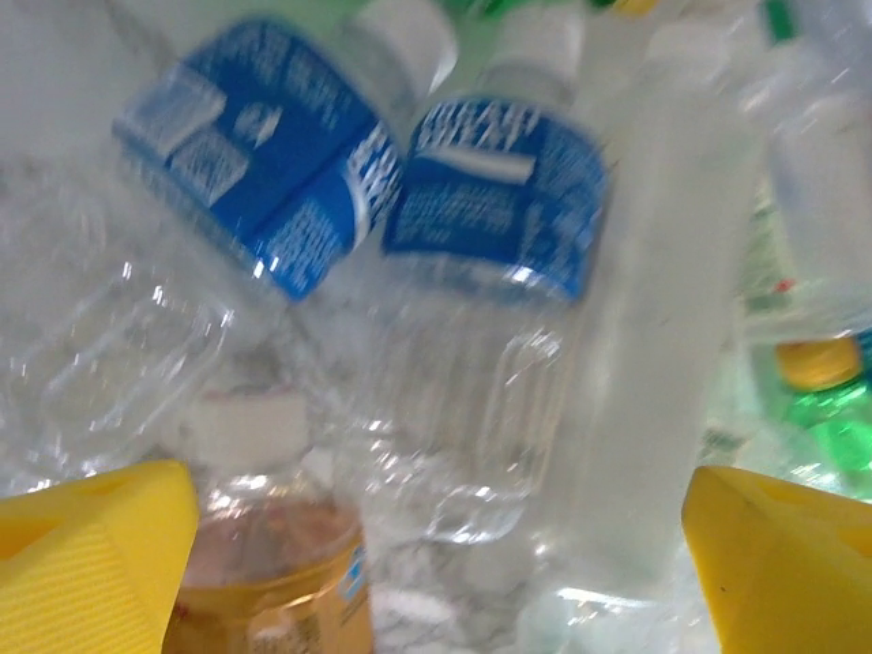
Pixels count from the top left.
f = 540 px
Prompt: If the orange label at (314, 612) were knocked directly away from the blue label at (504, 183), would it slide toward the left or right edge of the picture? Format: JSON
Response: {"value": "left"}

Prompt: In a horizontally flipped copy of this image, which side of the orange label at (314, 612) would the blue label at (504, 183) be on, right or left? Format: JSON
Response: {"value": "left"}

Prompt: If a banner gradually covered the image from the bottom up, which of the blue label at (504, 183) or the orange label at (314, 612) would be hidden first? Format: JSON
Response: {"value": "the orange label"}

